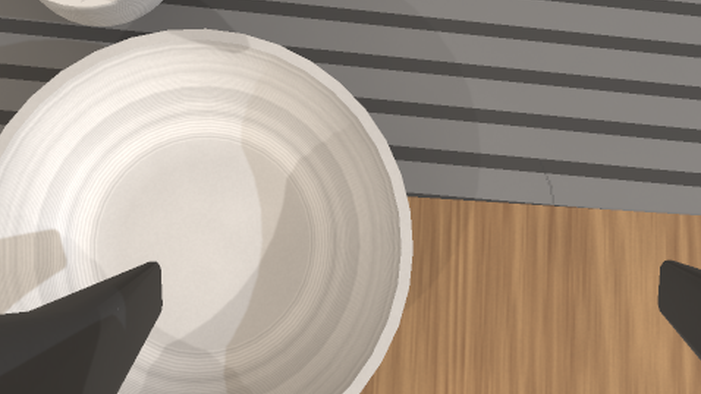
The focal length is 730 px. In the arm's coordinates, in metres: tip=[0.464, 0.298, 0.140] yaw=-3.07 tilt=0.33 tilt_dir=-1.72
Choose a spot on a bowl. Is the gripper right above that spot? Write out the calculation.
Bowl: at (222, 216)
Going straight down, the gripper lands at: (372, 268)
Offset right in the picture ≈ -0.041 m
Offset up in the picture ≈ 0.015 m
Picture right, in the arm's axes = (cos(yaw), sin(yaw)) = (cos(-3.07), sin(-3.07)) = (-0.997, -0.072)
Picture up, in the arm's axes = (-sin(yaw), cos(yaw)) = (0.072, -0.997)
Move = offset right · picture right + offset up · picture up = -0.041 · (-0.997, -0.072) + 0.015 · (0.072, -0.997) = (0.042, -0.012) m
Target = tip + move = (0.464, 0.298) + (0.042, -0.012) = (0.506, 0.286) m
Length of the move = √(0.042² + (-0.012)²) = 0.044 m
Lined up (within 0.02 m)? 0.044 ≥ 0.02, so no
